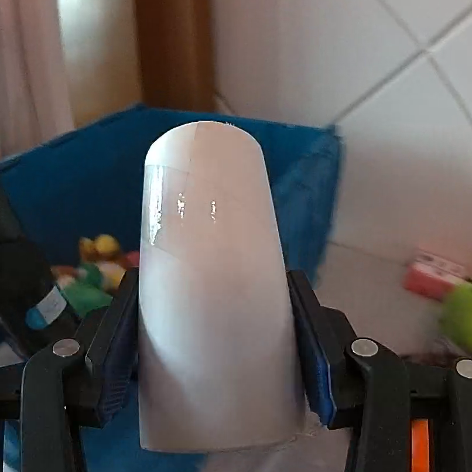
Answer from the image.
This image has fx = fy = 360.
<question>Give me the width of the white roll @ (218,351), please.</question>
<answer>4 centimeters</answer>
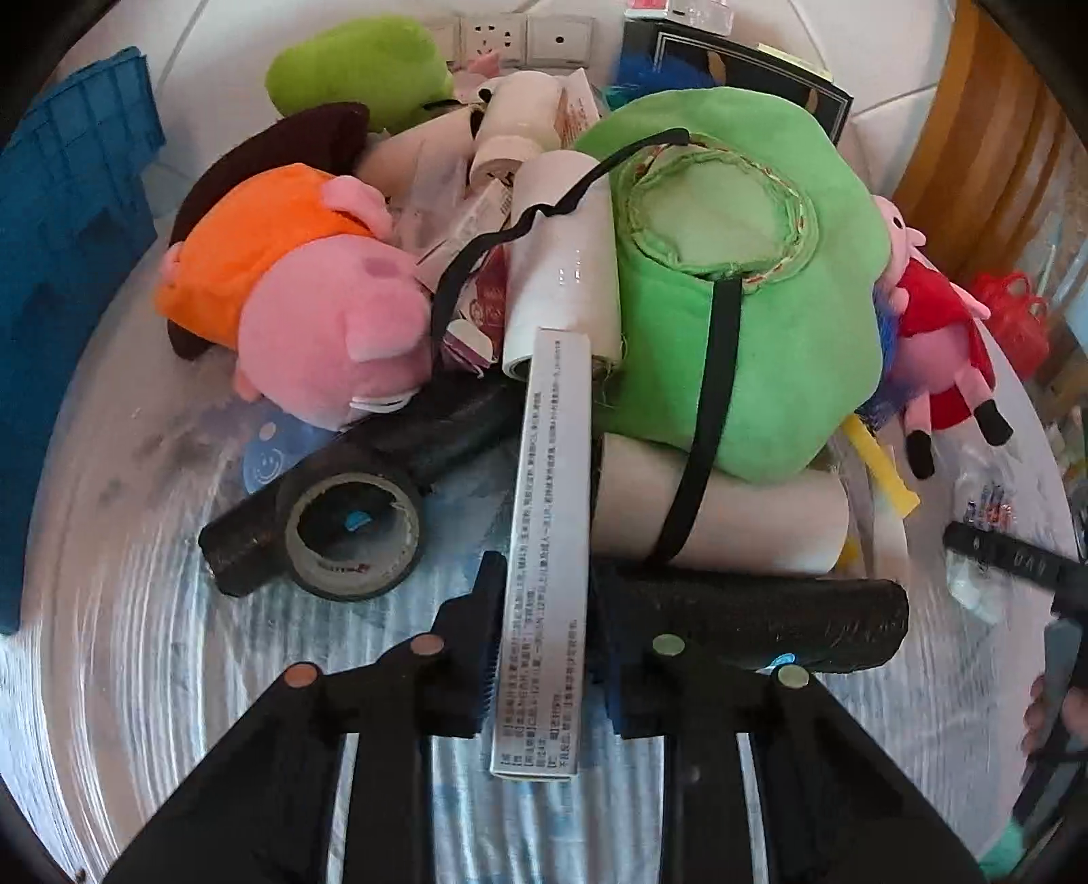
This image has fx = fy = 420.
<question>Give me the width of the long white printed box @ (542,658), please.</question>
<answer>2 centimeters</answer>
